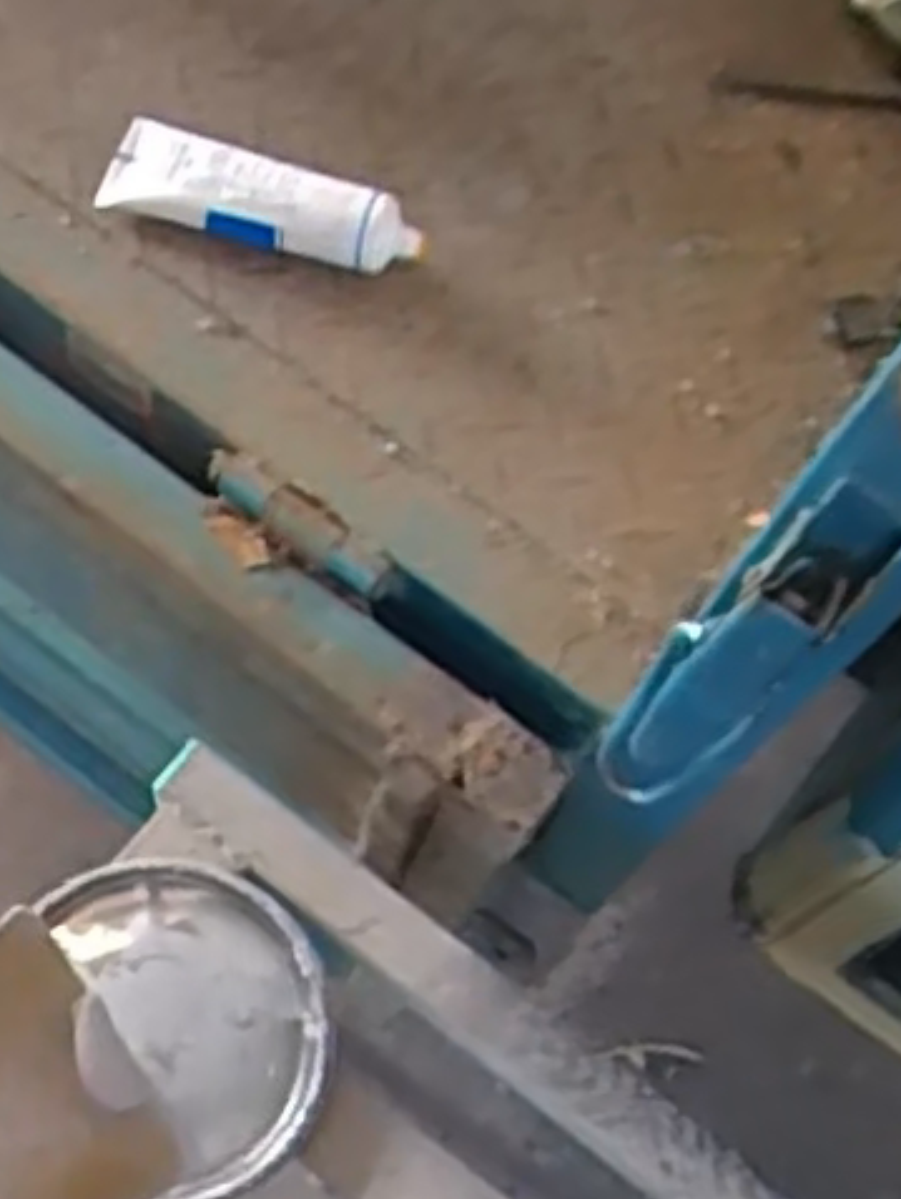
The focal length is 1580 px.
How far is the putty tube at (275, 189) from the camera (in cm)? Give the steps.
Edges: (108, 163), (423, 243)
Actual size ≈ 15.0 cm
Size in pixels = √((423 − 108)² + (243 − 163)²) = 325 px
Distance from the camera = focal length × actual size ÷ size in pixels = 1580 × 15.0 ÷ 325 = 72.9 cm
